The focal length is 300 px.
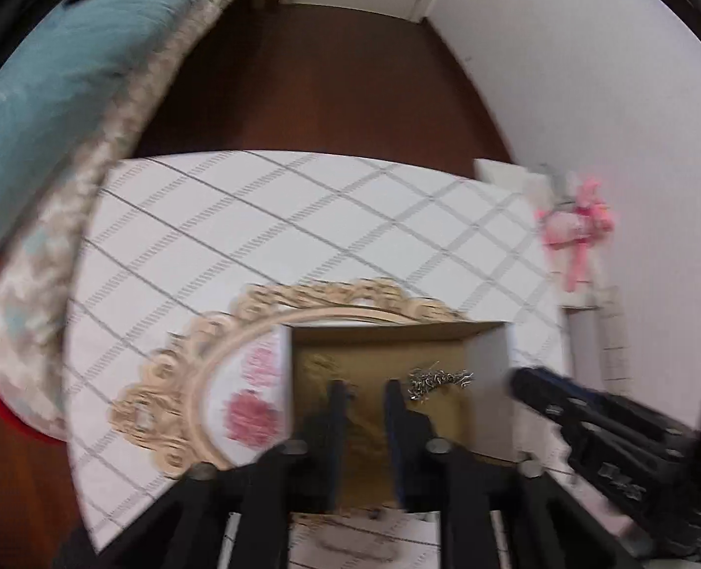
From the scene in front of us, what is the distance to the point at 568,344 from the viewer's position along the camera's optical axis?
29.40 inches

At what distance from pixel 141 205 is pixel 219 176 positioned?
0.293 feet

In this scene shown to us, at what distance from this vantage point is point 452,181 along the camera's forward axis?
34.5 cm

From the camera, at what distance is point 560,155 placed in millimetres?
735

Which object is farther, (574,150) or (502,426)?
(574,150)

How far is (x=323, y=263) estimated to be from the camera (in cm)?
27.2

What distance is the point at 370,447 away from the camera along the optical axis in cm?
22.6

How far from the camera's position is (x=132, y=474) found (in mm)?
172

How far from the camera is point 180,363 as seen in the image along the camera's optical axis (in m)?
0.22

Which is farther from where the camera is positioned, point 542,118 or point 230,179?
point 542,118

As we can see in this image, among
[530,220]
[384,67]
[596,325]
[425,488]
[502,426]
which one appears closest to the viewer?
[425,488]

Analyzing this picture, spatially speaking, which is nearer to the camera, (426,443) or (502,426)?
(426,443)

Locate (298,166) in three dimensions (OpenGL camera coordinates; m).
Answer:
(-0.056, 0.127, -0.301)

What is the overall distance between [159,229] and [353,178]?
206mm

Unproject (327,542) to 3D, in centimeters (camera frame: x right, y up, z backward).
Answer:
(-2.3, -22.3, -19.1)

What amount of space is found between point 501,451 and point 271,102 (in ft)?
3.72

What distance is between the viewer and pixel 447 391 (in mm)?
257

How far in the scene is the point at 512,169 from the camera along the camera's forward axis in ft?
2.38

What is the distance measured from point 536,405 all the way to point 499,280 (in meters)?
0.21

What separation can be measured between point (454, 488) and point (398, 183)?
1.022 ft

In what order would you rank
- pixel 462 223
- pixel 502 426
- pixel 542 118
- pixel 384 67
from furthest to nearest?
pixel 384 67 → pixel 542 118 → pixel 462 223 → pixel 502 426

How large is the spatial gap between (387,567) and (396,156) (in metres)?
1.03

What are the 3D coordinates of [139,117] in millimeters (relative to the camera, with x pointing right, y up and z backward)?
(-318, 261, -320)
